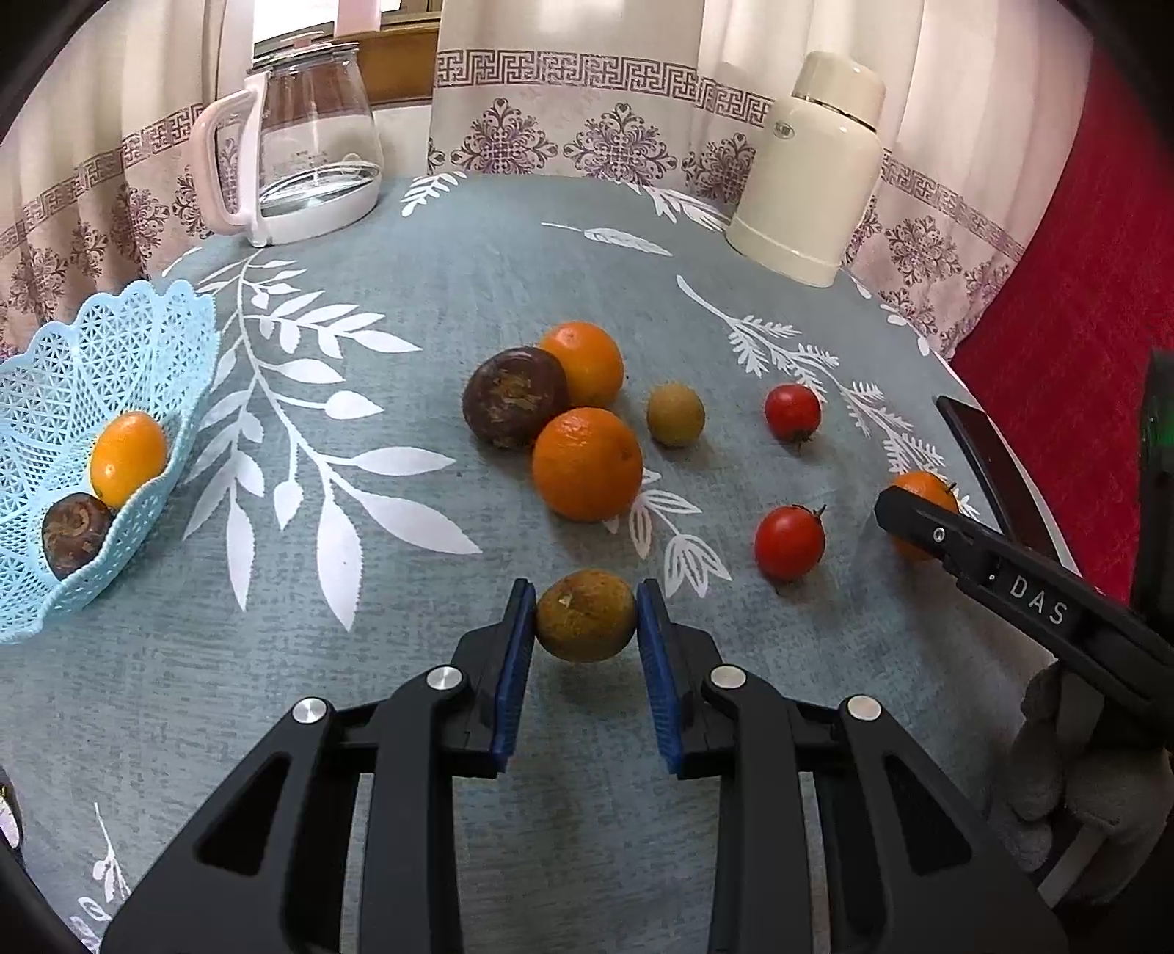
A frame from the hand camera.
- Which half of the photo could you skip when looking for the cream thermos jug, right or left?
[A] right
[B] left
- B
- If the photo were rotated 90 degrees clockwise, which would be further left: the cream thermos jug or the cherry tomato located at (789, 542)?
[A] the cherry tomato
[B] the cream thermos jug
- A
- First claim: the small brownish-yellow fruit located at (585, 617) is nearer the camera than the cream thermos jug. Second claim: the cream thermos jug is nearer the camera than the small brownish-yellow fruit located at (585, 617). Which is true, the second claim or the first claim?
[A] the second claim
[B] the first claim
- B
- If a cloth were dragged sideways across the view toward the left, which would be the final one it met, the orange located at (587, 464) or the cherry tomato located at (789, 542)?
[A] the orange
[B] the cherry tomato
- A
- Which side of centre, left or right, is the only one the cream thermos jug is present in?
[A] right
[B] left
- A
